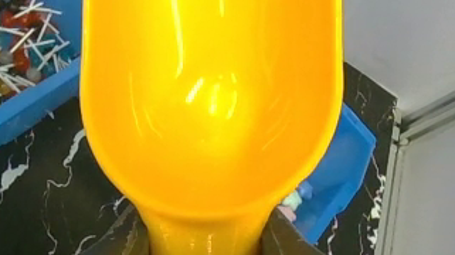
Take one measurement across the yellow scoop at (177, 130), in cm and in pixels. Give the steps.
Physical size ~ 5.1 cm
Endpoints: (87, 130), (332, 130)
Size in pixels = 332 - 87 = 245 px
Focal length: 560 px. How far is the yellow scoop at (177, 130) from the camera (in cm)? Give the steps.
Depth = focal length * physical size / size in pixels = 560 * 5.1 / 245 = 11.7 cm
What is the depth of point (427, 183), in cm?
68.9
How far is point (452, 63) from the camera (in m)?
0.67
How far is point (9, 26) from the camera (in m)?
0.50
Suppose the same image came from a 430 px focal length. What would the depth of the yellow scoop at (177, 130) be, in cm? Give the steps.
Depth = focal length * physical size / size in pixels = 430 * 5.1 / 245 = 9.0 cm
